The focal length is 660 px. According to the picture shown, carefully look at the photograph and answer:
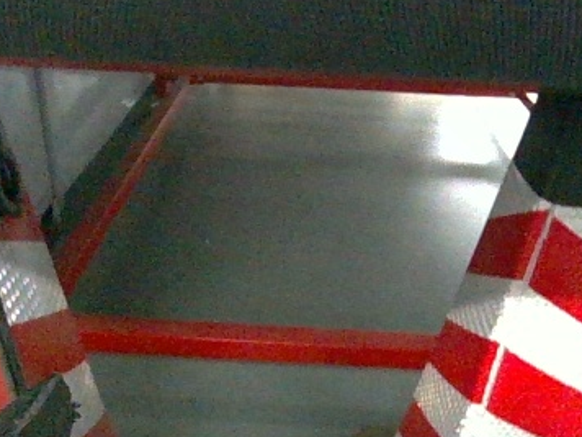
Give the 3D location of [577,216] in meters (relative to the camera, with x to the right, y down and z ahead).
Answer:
(0.227, -0.001, 0.519)

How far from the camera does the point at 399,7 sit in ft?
0.480

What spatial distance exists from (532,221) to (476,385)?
0.524ft

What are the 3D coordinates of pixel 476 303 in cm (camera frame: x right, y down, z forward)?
(17.5, 8.1, 62.0)

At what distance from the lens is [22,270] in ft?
1.652

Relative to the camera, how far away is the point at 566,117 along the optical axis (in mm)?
510

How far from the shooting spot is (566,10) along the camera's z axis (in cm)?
14.6

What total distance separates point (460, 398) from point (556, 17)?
0.529 m

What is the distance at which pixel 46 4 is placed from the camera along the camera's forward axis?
15.6cm

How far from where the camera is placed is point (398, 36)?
5.97 inches

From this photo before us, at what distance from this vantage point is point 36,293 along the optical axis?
527 mm

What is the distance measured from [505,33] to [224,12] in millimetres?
63

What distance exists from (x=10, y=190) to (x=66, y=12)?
374 mm

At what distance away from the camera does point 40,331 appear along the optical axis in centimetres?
52.3

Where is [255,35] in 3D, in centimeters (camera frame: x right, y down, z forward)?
(-0.8, -4.2, 15.4)

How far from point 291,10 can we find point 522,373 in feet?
1.642

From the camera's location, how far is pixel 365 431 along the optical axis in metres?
0.915
